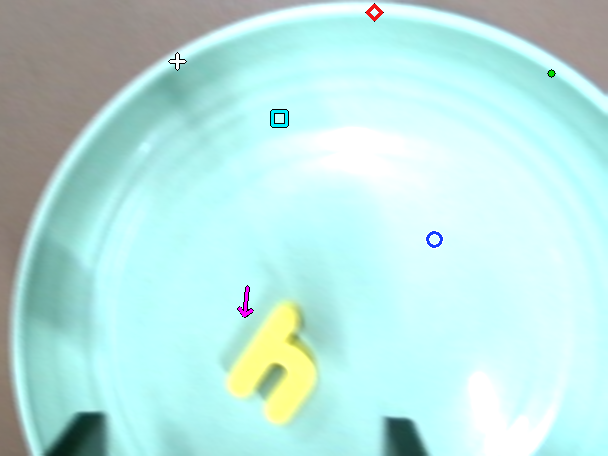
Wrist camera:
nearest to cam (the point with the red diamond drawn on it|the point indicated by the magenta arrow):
the point with the red diamond drawn on it
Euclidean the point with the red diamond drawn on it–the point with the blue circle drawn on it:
7 cm
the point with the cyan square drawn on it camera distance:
18 cm
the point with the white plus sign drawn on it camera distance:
16 cm
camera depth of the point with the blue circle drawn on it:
19 cm
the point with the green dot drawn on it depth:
16 cm
